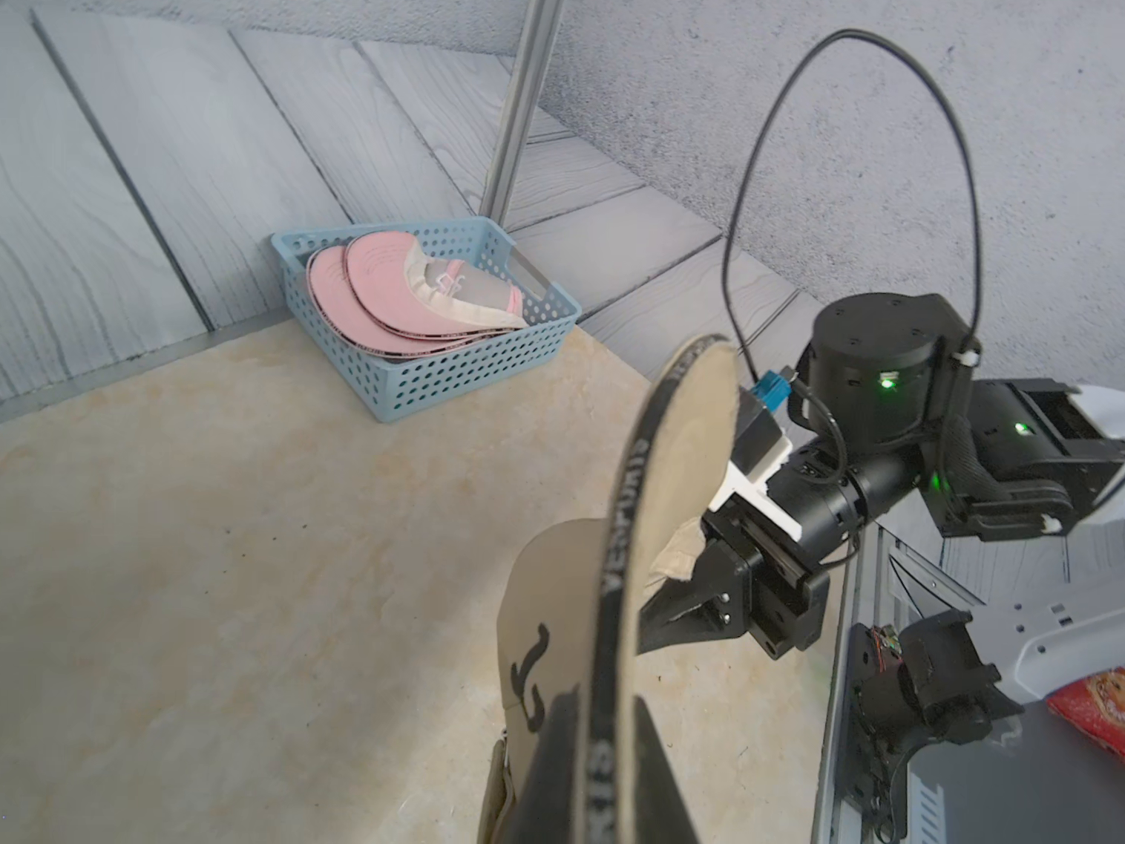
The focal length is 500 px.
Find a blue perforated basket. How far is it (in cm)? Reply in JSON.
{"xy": [399, 387], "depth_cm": 48.5}
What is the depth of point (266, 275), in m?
0.535
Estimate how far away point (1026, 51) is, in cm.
48.8
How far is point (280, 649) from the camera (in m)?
0.353
